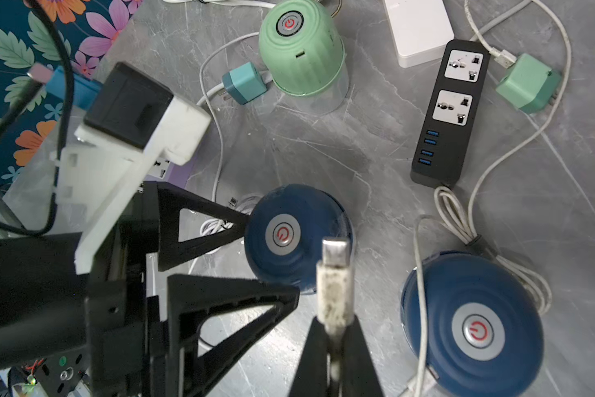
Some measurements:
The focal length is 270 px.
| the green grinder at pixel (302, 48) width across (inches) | 3.1 |
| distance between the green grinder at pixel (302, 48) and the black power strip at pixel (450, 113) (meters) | 0.166 |
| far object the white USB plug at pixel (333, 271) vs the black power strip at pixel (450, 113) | black power strip |
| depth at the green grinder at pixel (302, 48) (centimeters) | 26.2 |
